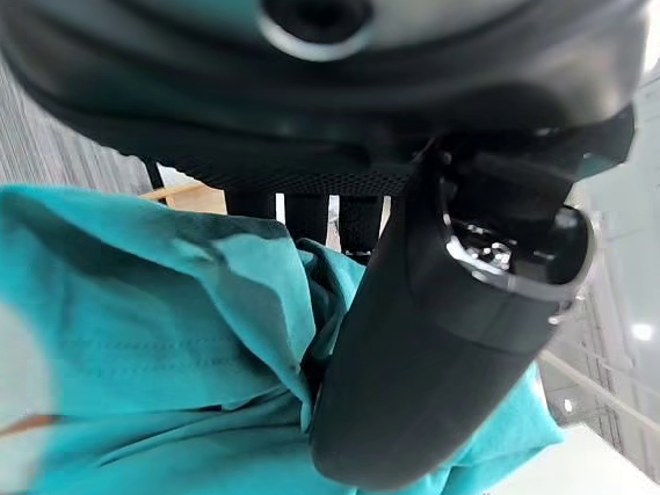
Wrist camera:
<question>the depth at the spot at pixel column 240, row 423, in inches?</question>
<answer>It's roughly 3.9 in from the lens.</answer>
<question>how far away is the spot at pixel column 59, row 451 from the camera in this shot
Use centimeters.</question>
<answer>Approximately 10.4 cm.</answer>
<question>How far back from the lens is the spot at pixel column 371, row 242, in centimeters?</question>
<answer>The camera is 15.1 cm from the spot at pixel column 371, row 242.</answer>
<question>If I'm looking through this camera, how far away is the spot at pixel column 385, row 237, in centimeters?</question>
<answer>Looks like 7.2 cm.</answer>
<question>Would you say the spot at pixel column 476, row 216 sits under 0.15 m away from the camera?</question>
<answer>Yes.</answer>
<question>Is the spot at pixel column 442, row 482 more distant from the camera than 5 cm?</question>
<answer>Yes.</answer>
